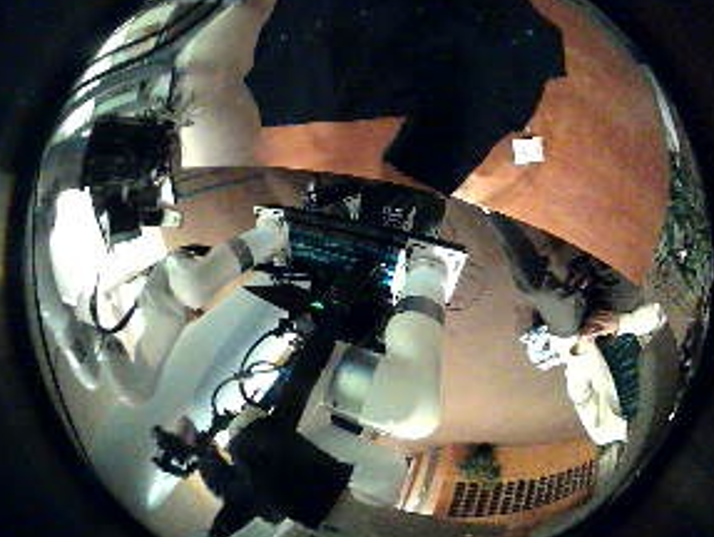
In this image, the depth of the spot at pixel column 371, row 215 is roughly seventy-five centimetres.
Out of the spot at pixel column 451, row 366 and the spot at pixel column 289, row 185, the one further from the camera is the spot at pixel column 451, row 366.
The distance from the camera to the spot at pixel column 334, row 247 comes out to forty-nine centimetres.
Seen from the camera, the spot at pixel column 302, row 165 lies at a depth of thirty-five centimetres.
In camera coordinates, the spot at pixel column 327, row 220 has a depth of forty-six centimetres.
The estimated depth of the spot at pixel column 441, row 157 from the camera is twenty-four centimetres.
